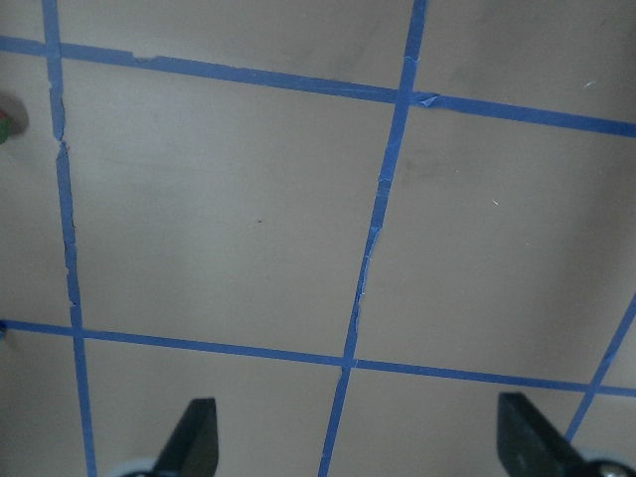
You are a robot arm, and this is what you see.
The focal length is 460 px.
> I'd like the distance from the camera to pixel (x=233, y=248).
approximately 37.3 cm
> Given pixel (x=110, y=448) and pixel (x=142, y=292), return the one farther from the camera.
pixel (x=110, y=448)
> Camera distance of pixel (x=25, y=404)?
approximately 44.3 cm
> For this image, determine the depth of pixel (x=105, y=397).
approximately 43.9 cm
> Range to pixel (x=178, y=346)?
approximately 41.4 cm
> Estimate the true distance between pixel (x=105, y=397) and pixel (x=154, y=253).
approximately 16.8 cm
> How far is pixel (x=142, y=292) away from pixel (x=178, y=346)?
approximately 6.1 cm
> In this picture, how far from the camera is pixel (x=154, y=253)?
approximately 37.5 cm
